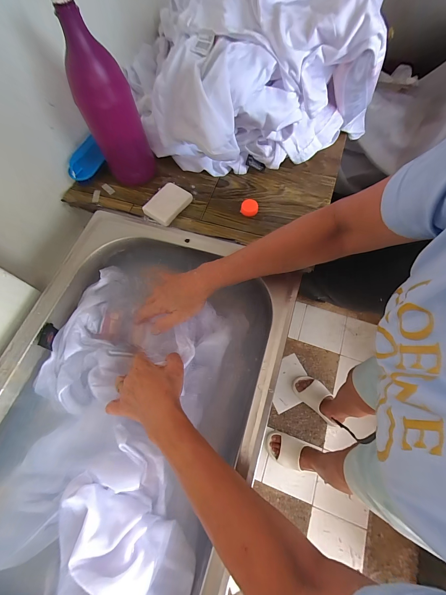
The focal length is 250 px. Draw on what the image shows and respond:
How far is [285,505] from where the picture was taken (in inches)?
37.90

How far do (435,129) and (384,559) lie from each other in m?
1.484

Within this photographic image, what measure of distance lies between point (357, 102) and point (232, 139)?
233mm

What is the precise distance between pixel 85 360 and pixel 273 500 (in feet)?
3.132

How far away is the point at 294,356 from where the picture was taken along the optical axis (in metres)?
1.180

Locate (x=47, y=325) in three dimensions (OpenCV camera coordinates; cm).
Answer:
(-28.8, 4.5, 41.8)

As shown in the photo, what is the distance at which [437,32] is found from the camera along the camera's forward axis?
3.098ft

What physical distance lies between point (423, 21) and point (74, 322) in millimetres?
1446

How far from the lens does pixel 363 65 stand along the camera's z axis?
351mm

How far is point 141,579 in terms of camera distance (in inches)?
11.65

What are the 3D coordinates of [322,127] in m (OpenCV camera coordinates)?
(0.177, -0.303, 0.454)

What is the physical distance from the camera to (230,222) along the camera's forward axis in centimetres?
47.1

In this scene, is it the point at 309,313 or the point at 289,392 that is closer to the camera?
the point at 289,392

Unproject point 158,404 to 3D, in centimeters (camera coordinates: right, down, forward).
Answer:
(-8.0, 13.3, 31.7)

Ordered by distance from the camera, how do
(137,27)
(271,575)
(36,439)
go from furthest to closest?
(137,27) → (36,439) → (271,575)

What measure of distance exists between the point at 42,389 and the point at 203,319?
0.280 m

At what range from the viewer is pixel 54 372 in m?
0.415

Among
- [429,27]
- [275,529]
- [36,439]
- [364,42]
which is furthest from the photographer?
[429,27]

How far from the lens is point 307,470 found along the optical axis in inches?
38.04

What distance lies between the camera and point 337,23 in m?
0.321

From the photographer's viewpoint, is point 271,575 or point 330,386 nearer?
point 271,575

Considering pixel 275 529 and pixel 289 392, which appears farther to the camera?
pixel 289 392

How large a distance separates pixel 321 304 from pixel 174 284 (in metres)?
1.012
